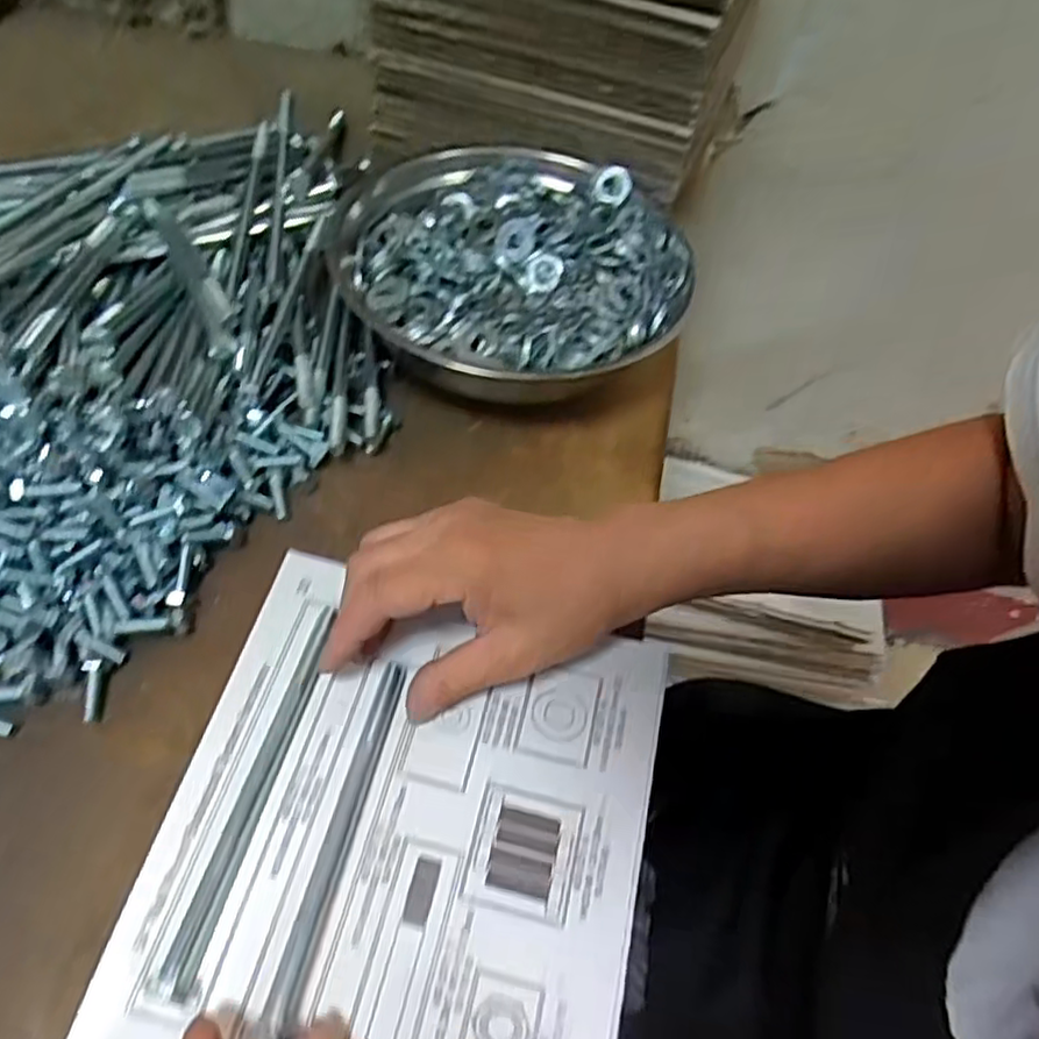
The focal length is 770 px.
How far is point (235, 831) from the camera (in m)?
0.32
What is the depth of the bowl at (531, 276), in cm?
49.6
